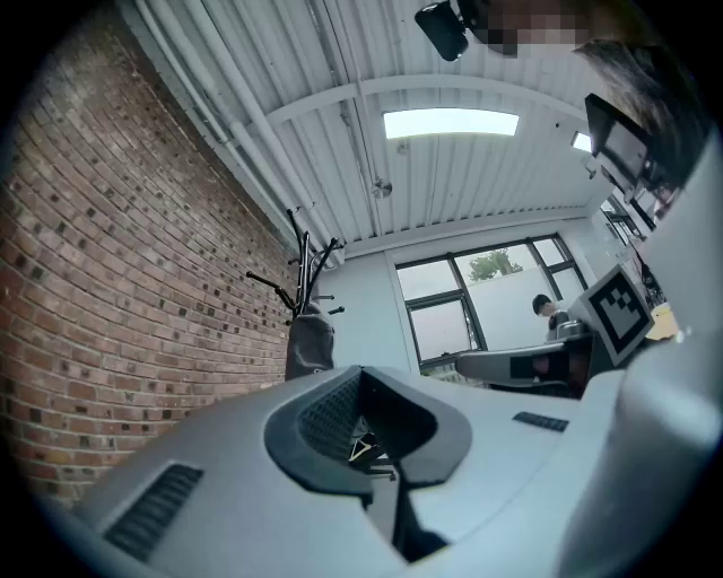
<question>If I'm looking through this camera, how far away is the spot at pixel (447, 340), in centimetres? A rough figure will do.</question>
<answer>215 centimetres</answer>
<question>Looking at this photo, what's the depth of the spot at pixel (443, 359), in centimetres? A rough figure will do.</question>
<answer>205 centimetres</answer>
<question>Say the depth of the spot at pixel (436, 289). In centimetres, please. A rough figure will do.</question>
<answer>240 centimetres</answer>
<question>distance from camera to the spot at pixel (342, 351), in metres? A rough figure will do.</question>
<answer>2.08 metres</answer>
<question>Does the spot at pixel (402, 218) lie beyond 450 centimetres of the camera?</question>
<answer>no</answer>
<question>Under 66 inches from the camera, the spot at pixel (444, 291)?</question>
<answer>no</answer>
